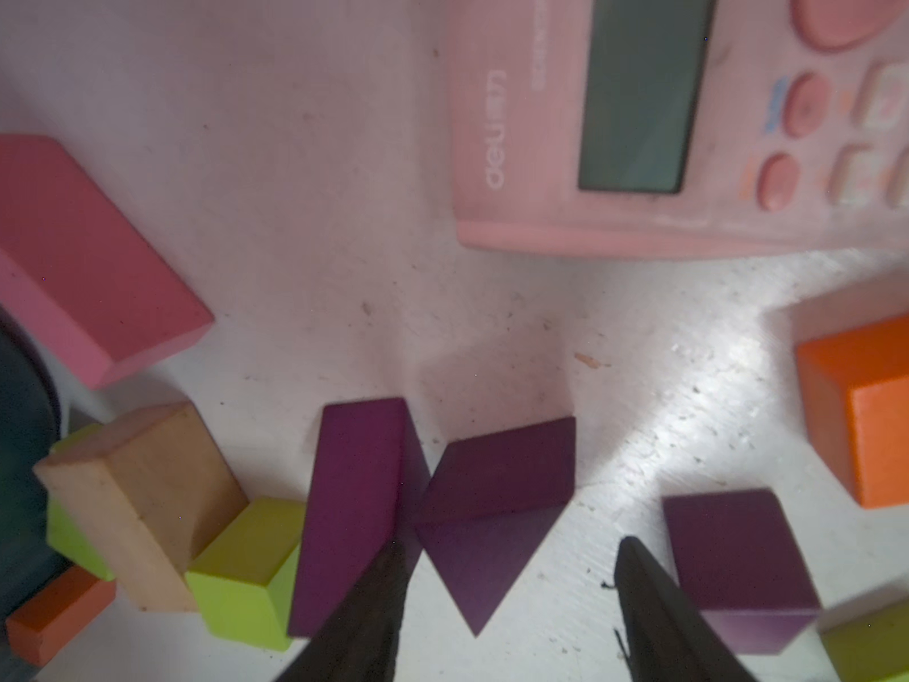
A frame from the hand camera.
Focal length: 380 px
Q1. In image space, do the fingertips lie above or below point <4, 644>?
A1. above

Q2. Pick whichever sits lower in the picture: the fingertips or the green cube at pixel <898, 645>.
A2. the green cube at pixel <898, 645>

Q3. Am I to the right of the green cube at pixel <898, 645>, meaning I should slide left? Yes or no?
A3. no

